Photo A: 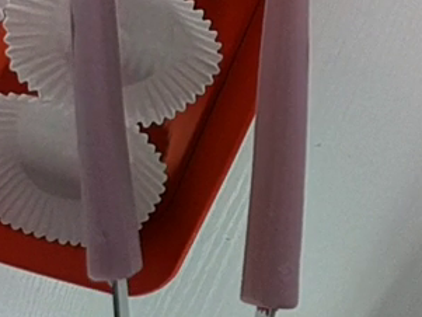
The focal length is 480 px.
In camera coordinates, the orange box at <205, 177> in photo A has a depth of 17.7 centimetres.
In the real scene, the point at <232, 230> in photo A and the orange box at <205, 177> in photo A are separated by 7.1 centimetres, point to point.
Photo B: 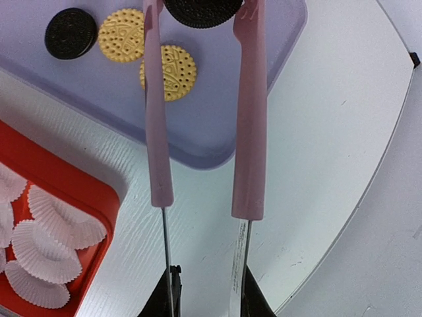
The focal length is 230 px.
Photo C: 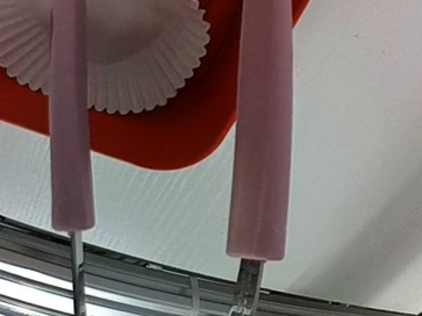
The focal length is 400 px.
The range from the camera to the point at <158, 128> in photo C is 14.6 centimetres.
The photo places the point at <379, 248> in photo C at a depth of 26.9 centimetres.
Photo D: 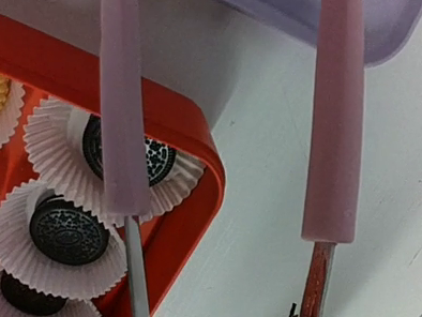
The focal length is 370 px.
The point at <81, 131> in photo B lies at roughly 18.2 centimetres from the camera.
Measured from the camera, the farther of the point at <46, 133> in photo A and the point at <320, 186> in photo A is the point at <320, 186> in photo A.
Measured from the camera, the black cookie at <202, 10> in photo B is 9.4 centimetres away.
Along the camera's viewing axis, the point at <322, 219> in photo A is 24.5 centimetres out.
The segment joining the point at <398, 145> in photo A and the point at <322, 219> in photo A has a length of 5.6 centimetres.
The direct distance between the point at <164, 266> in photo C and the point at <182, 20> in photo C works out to 17.0 centimetres.
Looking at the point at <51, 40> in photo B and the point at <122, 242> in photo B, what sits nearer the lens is the point at <51, 40> in photo B.
